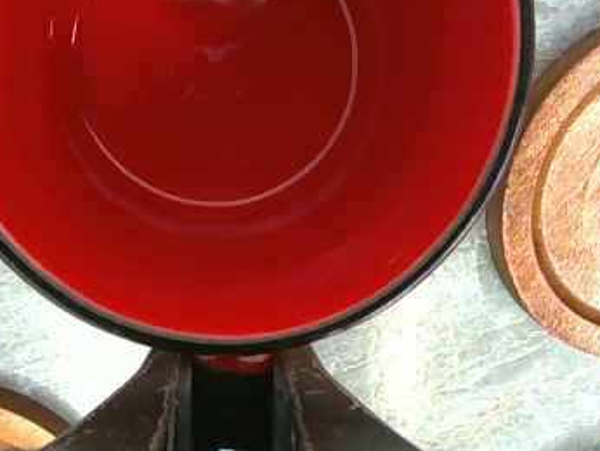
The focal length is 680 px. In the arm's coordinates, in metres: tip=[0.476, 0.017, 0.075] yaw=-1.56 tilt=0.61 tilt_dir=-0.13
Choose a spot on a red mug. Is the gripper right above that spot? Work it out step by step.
Red mug: pixel (222, 59)
Spot straight below the gripper: (236, 334)
Gap right in the picture ≈ 0.000 m
Gap up in the picture ≈ 0.059 m
Picture right, in the arm's axes = (cos(yaw), sin(yaw)) = (cos(-1.56), sin(-1.56)) = (0.011, -1.000)
Picture up, in the arm's axes = (-sin(yaw), cos(yaw)) = (1.000, 0.011)
Move = gap right × picture right + gap up × picture up = 0.000 × (0.011, -1.000) + 0.059 × (1.000, 0.011) = (0.059, 0.001) m
New position = tip + move = (0.476, 0.017) + (0.059, 0.001) = (0.535, 0.018) m
Length of the move = √(0.059² + 0.001²) = 0.059 m
Lined up (within 0.02 m)? 0.059 ≥ 0.02, so no
